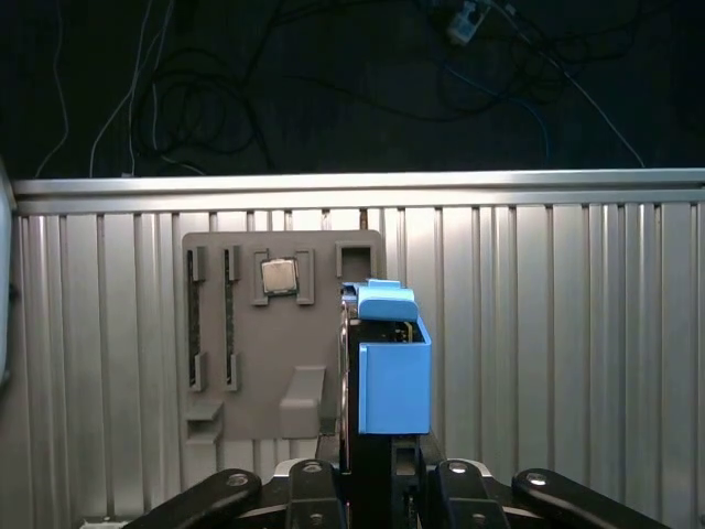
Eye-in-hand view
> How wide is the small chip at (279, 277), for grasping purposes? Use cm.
Just about 3.5 cm.
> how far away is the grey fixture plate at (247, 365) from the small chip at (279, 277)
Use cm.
That's roughly 10.0 cm.
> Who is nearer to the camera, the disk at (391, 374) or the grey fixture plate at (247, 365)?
The disk, I think.
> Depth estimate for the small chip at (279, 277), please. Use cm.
Its depth is about 44.1 cm.
